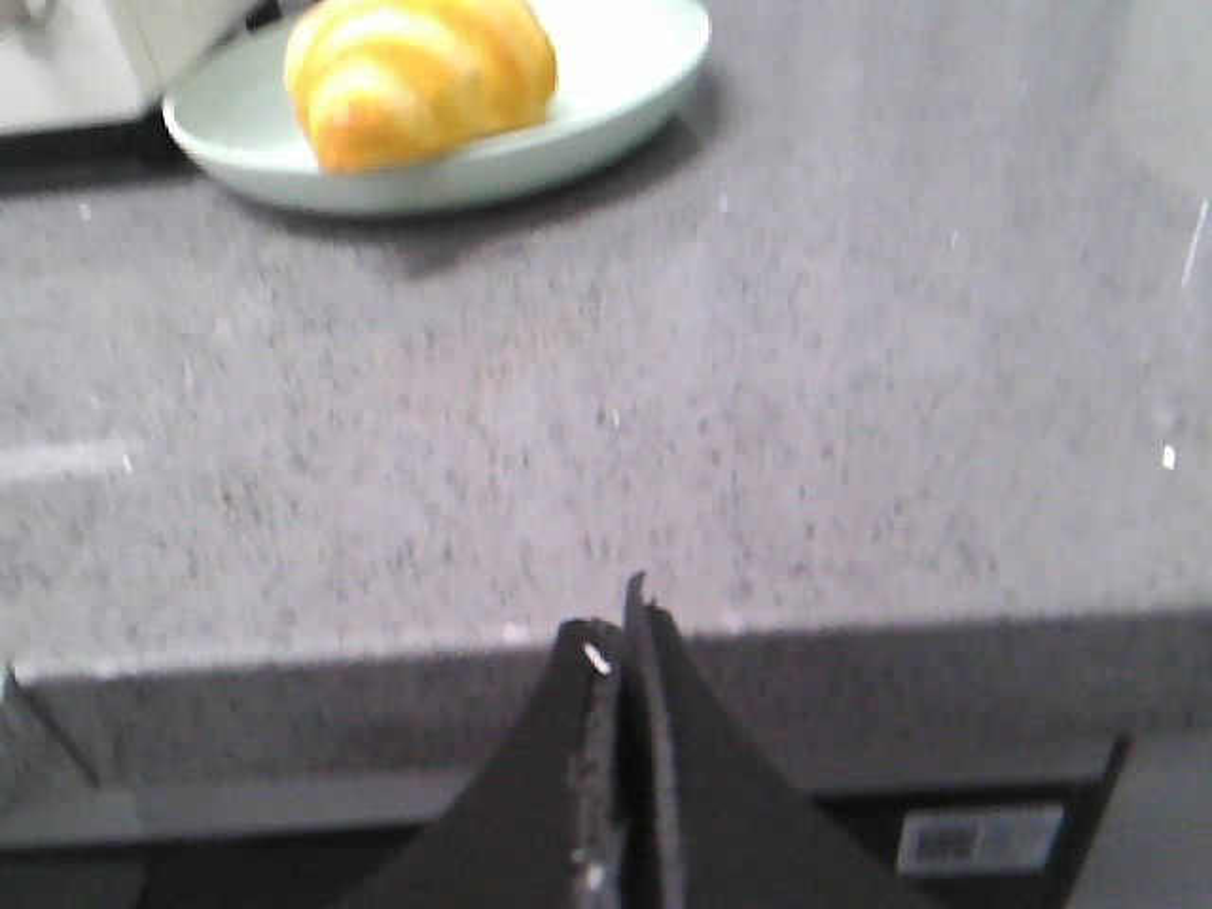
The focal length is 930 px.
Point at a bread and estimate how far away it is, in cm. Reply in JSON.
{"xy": [392, 80], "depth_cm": 24.6}
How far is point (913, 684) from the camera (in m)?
0.172
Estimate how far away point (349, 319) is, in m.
0.261
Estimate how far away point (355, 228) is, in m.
0.306
